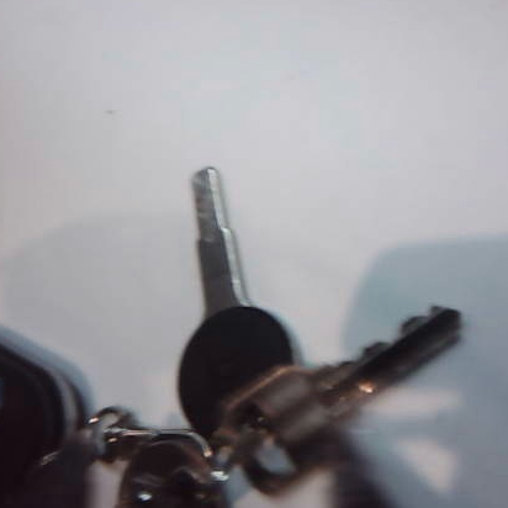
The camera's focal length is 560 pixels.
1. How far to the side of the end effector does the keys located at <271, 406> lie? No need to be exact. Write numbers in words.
One centimetre right
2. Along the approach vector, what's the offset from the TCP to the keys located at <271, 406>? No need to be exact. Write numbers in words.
One centimetre
